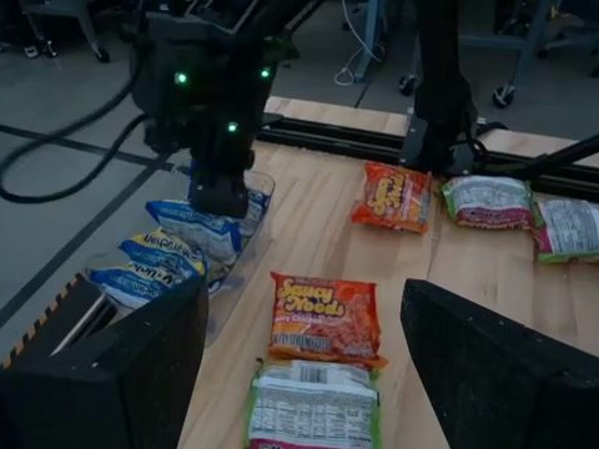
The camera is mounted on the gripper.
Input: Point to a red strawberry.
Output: can't see any red strawberry
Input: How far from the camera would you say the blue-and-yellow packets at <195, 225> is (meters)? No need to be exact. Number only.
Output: 0.5
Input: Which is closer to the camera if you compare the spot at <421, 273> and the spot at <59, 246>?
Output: spot at <421, 273>
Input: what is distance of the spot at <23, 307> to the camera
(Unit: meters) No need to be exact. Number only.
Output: 1.7
